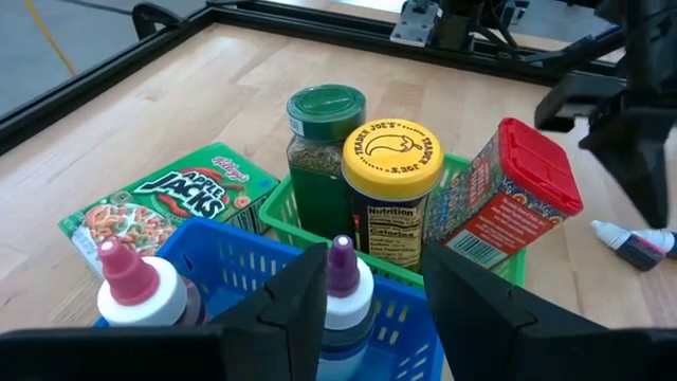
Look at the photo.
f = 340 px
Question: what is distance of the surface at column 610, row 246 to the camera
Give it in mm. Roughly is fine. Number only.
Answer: 267

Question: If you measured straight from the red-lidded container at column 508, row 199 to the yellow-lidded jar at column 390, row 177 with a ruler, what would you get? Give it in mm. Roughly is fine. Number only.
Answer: 68

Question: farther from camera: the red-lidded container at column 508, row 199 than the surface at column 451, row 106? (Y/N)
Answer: N

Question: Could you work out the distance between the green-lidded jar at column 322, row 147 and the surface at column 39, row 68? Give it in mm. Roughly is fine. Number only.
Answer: 2670

